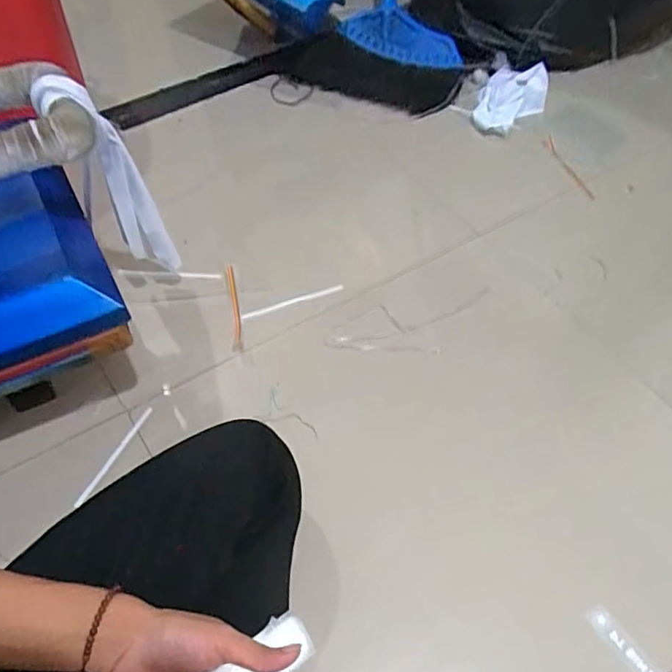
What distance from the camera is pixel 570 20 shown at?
1.135 m

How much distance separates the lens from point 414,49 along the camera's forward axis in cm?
117.2

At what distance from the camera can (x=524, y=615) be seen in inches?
22.30

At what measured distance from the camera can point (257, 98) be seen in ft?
3.695

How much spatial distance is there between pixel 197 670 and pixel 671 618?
1.636 feet

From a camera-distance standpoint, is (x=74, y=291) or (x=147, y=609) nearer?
(x=147, y=609)

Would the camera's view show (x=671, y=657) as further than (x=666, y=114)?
No

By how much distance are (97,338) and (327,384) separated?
288 millimetres

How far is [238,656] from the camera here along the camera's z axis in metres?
0.361

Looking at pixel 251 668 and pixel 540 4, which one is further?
pixel 540 4

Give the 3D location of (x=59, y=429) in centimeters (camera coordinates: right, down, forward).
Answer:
(-36.2, 12.6, 69.8)

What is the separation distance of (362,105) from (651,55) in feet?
1.800

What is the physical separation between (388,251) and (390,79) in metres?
0.358

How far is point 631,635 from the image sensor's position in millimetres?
544

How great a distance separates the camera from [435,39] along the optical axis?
3.872ft

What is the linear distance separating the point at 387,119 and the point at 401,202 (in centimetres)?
16.7

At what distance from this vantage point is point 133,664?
0.356 metres

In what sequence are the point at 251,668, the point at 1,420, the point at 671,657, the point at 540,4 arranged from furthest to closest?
the point at 540,4, the point at 1,420, the point at 671,657, the point at 251,668

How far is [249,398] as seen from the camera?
71.9cm

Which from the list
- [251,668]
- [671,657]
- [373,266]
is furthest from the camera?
[373,266]

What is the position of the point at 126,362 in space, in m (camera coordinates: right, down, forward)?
(-0.275, 0.042, 0.720)

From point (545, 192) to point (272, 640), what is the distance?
33.63 inches

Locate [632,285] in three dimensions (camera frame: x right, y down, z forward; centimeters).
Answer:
(41.5, -5.7, 83.5)
